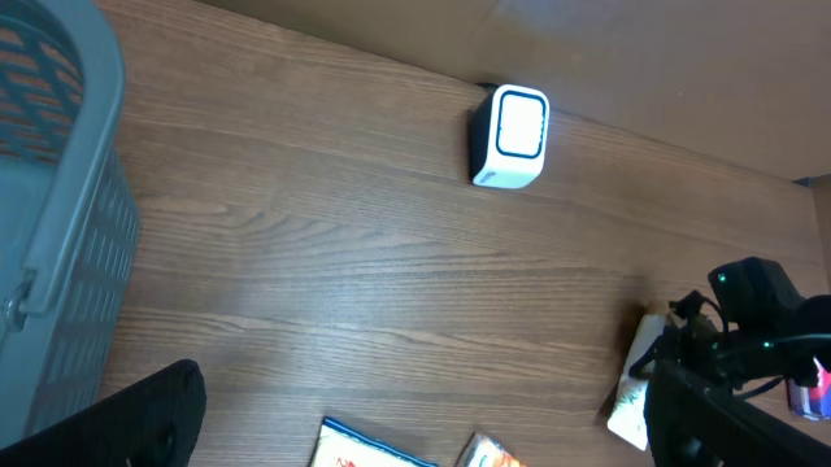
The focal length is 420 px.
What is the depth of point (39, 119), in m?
0.330
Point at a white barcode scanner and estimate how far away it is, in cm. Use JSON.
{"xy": [509, 122], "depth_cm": 55.4}
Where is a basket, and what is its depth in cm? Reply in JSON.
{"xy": [68, 203], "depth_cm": 20.1}
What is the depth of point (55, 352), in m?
0.251
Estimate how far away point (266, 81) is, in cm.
52.5
